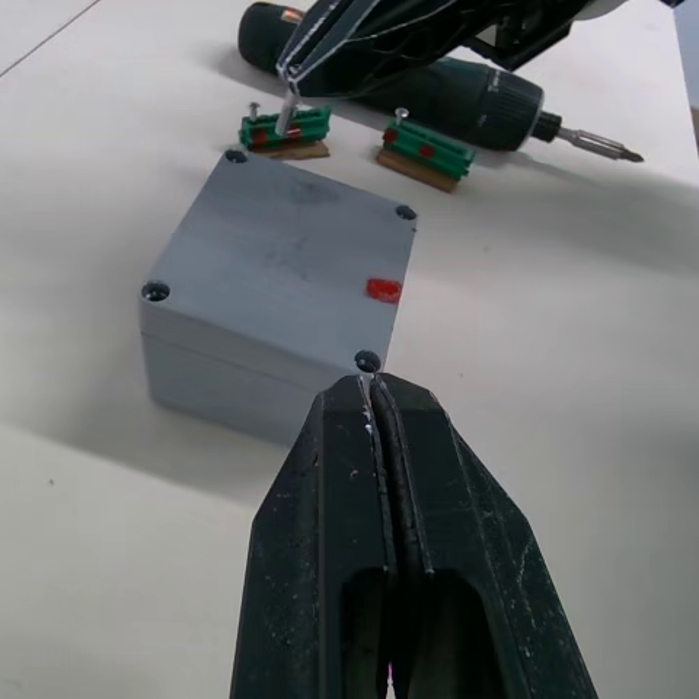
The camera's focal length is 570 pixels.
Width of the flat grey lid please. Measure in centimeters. 6.6
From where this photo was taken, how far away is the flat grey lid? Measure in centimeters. 17.2
